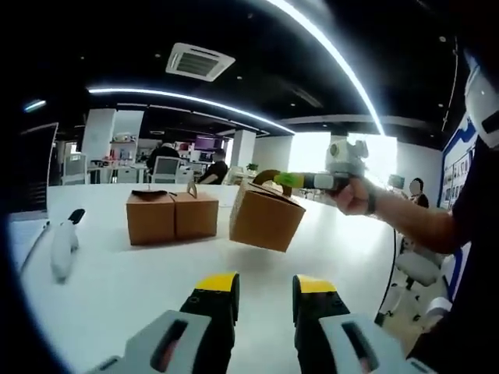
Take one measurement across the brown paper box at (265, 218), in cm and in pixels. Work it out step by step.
Actual span ≈ 8.9 cm
Opposite edges: (258, 246), (273, 190)
Apparent span = √((273 − 258)² + (246 − 190)²) = 58 px
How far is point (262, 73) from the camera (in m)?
2.278
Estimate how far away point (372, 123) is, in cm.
329.3
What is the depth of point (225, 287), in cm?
8.8
